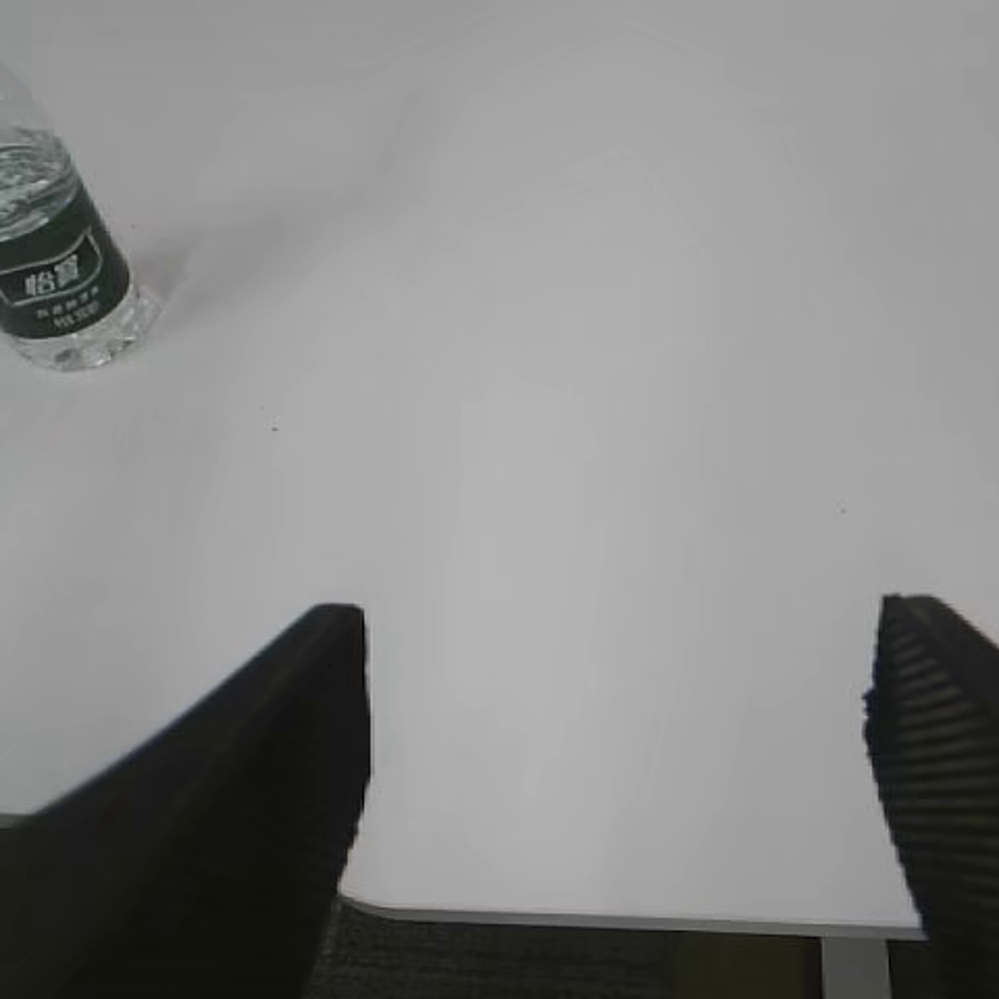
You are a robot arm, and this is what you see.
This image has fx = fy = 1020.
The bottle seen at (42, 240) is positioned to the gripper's left.
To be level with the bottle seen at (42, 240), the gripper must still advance 28 cm.
